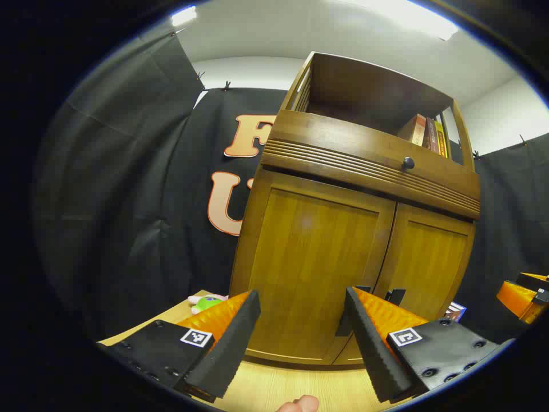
(1) Given the spot at (165, 268) and the shoe cabinet @ (370, 171), return the one closer to the camera. Tell me briefly.
Solution: The shoe cabinet @ (370, 171) is the nearer one.
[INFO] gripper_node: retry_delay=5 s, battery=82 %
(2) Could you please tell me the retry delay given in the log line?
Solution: 5 s
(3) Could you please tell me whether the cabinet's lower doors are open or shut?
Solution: They are shut.
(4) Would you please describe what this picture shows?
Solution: A fisheye view shows a gripper with black and orange fingers in front of a wooden cabinet with books on top, with dark curtains and large letters behind it.
(5) Quick sanity check: the spot at (365, 210) more than 0.1 m out from the camera?
Solution: Yes.
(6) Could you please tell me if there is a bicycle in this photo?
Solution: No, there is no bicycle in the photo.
